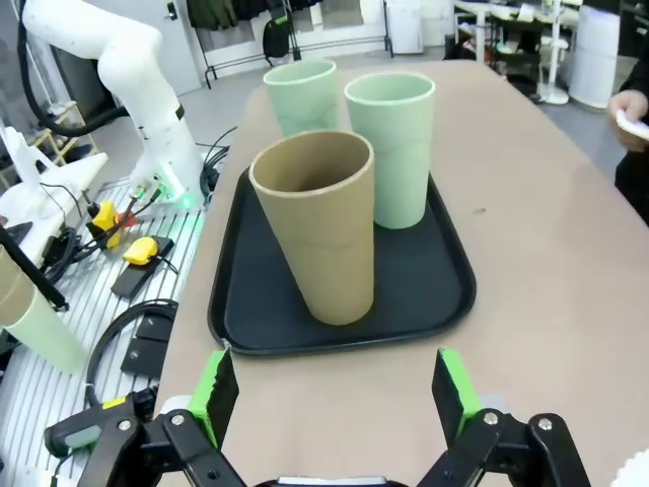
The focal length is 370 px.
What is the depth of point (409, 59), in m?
3.44
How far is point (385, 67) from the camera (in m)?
0.83
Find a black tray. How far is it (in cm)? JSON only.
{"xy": [424, 288], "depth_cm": 34.6}
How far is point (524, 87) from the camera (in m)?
2.39
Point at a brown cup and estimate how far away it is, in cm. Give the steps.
Position in the image: (311, 180)
Opposite edges: (272, 227), (372, 227)
Size in the image = 372 − 272 = 100 px
True size ≈ 7.2 cm
Distance from the camera = focal length × true size ÷ size in the image = 370 × 7.2 ÷ 100 = 26.6 cm
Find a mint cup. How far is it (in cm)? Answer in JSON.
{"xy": [390, 106], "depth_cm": 29.3}
